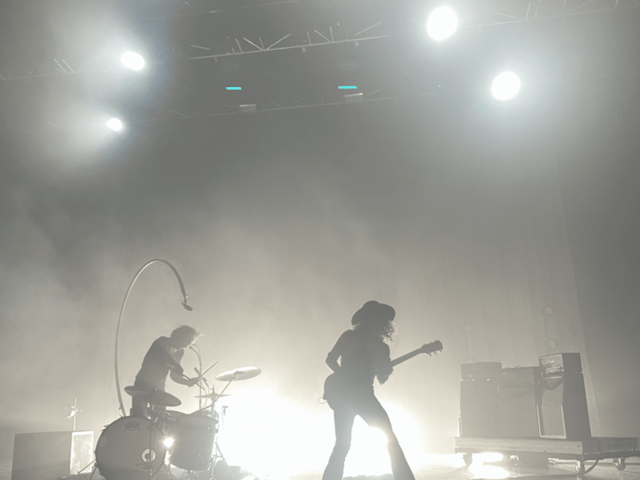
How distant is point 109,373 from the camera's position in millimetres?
7508

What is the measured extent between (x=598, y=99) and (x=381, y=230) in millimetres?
3776

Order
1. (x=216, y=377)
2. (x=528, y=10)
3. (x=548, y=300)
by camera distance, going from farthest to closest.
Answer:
1. (x=548, y=300)
2. (x=528, y=10)
3. (x=216, y=377)

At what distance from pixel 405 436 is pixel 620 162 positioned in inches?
197

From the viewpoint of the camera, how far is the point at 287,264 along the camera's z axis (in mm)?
7744

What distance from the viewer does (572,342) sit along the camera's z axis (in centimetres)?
651

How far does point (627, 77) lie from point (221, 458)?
7.42m

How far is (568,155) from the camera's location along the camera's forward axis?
715 centimetres

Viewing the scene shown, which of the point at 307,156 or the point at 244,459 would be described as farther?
the point at 307,156

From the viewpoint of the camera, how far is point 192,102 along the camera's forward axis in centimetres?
743

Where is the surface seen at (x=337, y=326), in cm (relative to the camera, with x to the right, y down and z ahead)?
(28, 137, 734)

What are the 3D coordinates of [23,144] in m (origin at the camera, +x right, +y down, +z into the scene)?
(-5.02, -1.61, 7.71)

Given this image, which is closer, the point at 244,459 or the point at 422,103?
the point at 244,459

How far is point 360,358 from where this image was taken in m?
2.73

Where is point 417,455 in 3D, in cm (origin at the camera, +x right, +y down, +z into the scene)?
(133, 294, 635)

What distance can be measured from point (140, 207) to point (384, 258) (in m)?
4.45

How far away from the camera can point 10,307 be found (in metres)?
7.19

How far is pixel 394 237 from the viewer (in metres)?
7.63

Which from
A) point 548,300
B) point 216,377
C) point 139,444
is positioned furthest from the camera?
point 548,300

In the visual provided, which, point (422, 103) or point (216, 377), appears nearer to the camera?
point (216, 377)

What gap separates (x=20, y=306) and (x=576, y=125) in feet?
29.9

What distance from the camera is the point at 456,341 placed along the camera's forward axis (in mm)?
6977

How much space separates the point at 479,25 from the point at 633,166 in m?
3.06
